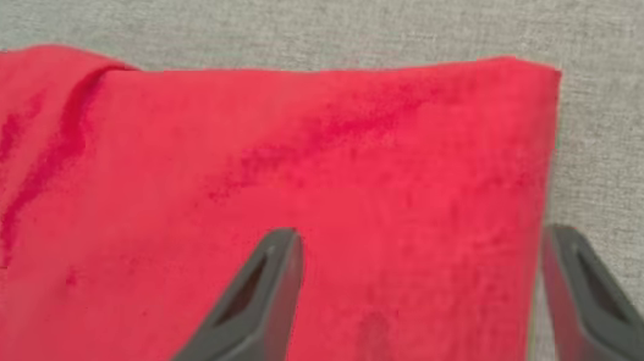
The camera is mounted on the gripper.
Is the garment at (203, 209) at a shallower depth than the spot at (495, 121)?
No.
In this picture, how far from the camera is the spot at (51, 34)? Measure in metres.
0.278m.
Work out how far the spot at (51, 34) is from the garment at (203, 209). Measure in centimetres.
14.1cm.
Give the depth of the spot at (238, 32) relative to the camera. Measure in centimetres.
24.2cm.
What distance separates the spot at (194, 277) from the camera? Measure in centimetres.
18.5cm.
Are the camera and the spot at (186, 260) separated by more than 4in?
Yes.
